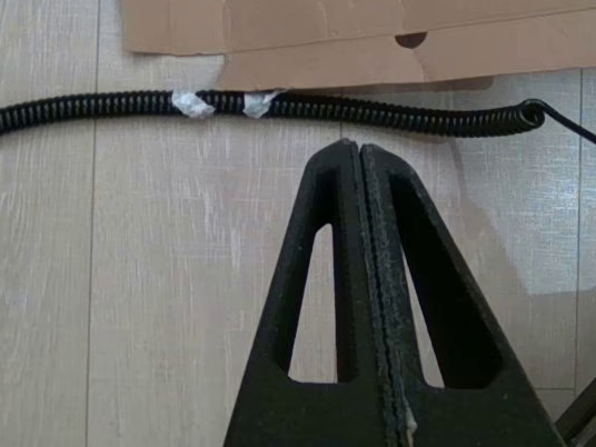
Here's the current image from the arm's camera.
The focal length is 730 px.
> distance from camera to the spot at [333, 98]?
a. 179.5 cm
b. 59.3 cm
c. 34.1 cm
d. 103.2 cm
b
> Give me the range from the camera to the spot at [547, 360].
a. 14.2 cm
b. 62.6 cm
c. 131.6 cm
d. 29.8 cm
b
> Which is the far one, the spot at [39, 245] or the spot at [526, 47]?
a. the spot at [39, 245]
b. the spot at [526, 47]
a
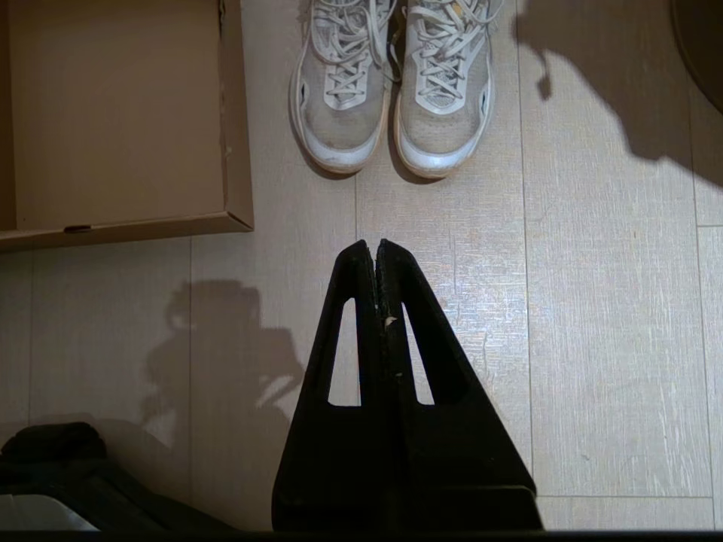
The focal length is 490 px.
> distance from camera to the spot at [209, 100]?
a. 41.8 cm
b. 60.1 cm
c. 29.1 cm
b
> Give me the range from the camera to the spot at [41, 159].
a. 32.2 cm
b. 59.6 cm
b
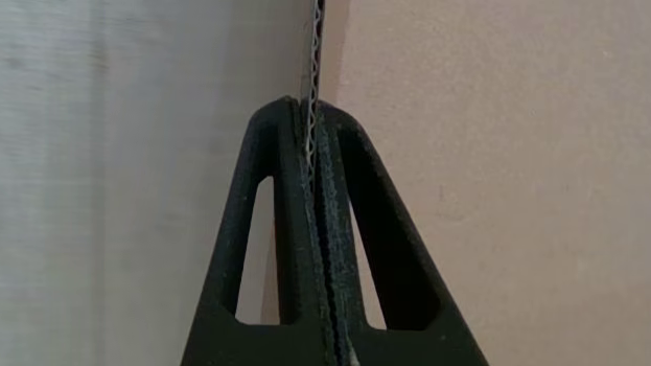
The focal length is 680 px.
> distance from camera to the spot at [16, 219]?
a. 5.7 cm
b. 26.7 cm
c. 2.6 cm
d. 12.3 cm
b
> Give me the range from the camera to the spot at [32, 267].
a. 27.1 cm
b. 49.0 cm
a
